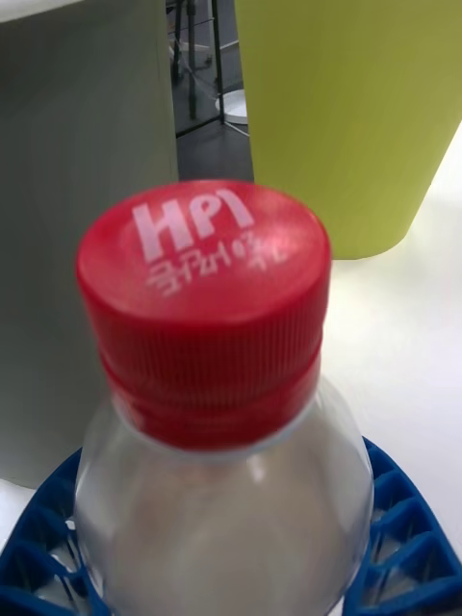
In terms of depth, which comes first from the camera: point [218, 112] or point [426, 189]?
point [426, 189]
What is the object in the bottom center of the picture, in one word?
Bottle
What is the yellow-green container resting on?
A white surface
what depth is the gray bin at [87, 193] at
104 mm
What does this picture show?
A clear plastic bottle with a red cap is seen up close in front of a blue gripper, with a gray container and a yellow-green container behind it on a white surface.
